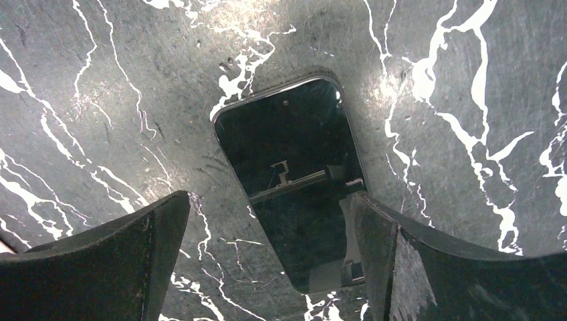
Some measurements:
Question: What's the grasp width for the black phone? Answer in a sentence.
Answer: In reality, the black phone is 6.9 cm wide.

